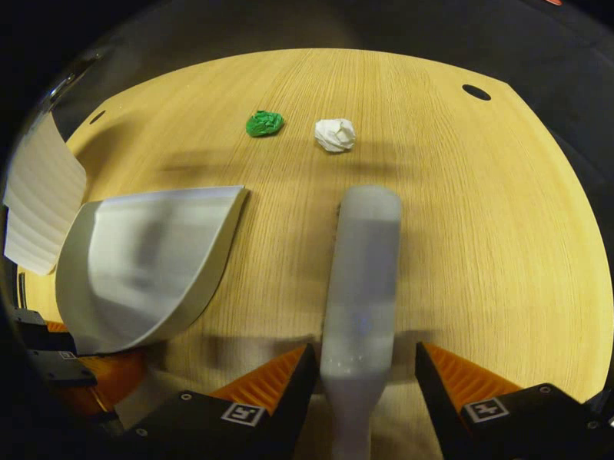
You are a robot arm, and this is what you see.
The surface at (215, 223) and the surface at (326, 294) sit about 108 millimetres from each other.
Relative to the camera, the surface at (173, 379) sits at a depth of 138 millimetres.
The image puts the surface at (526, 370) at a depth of 107 millimetres.
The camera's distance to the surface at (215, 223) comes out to 191 millimetres.
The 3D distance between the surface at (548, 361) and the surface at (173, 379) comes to 322 millimetres.
